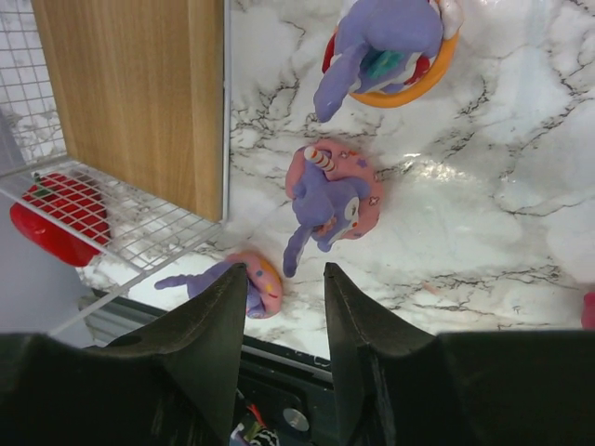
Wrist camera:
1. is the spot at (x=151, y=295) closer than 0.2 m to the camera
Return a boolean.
False
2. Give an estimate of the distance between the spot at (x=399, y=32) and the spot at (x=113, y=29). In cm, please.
~24.7 cm.
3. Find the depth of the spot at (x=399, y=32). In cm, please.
~8.8 cm.
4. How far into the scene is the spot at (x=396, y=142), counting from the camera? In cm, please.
~20.3 cm.
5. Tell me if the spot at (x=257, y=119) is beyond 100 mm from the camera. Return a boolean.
True
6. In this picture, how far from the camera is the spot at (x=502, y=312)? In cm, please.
~21.5 cm.
